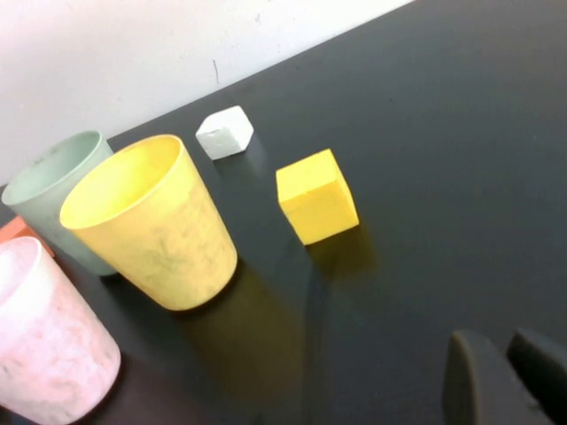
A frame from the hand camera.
<question>Point to the yellow cup.</question>
<answer>(151, 226)</answer>
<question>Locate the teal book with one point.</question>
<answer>not in the image</answer>
<question>Need to know how much deeper pixel (280, 144) is than pixel (73, 370). A rough figure will do. Write numbers in words.</question>
<answer>fifteen centimetres</answer>
